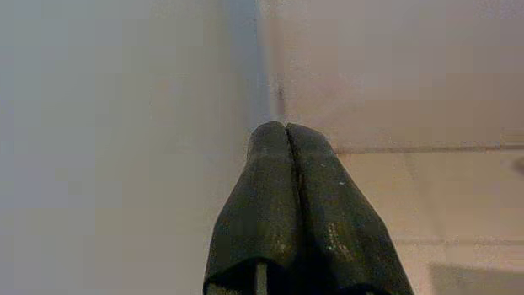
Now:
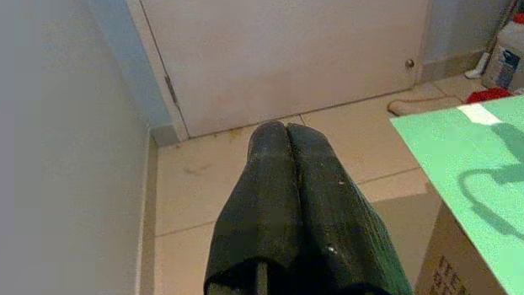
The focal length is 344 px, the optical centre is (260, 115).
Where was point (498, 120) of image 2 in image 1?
out of view
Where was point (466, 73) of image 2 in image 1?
out of view
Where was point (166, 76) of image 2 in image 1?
[280, 88]
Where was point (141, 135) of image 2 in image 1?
[246, 140]
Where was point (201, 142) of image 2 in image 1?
hidden
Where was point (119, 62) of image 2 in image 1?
[240, 68]
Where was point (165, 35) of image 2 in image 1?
[288, 49]
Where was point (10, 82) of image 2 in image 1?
[165, 76]
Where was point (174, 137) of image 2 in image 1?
hidden
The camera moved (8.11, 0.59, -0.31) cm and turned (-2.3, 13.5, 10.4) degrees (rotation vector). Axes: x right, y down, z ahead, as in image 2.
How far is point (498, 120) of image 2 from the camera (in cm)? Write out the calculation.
In image 1: out of view, so can't triangulate
Estimated depth ≈ 45.2 cm
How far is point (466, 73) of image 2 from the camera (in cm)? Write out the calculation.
In image 1: out of view, so can't triangulate
Estimated depth ≈ 125.3 cm
